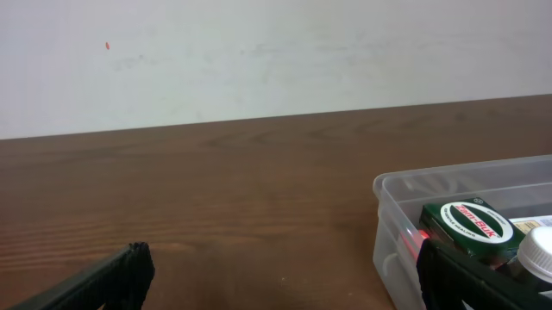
- Is the white cap sitting left or right of the fingertips?
= right
- find the forward offset of the white cap from the fingertips along the gripper's pointing direction
Use centimeters. Digits only.
= 5.2
